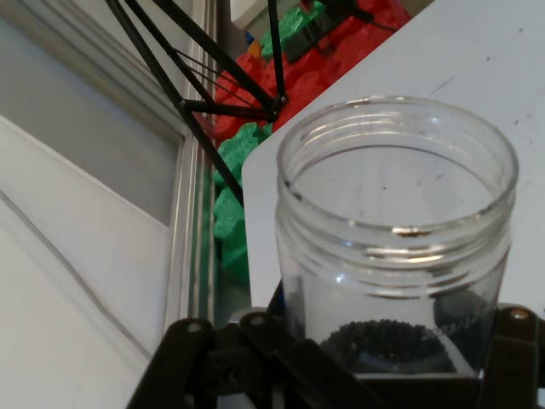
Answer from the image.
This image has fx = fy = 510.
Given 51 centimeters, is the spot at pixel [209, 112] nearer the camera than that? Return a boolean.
False
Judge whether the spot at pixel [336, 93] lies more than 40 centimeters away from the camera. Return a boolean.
True
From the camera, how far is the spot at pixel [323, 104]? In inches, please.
The spot at pixel [323, 104] sits about 27.7 inches away.
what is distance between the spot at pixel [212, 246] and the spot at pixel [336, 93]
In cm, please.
30.7 centimeters
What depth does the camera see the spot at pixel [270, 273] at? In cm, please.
Its depth is about 57.4 centimeters.
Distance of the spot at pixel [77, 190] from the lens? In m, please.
Maybe 0.760 meters.
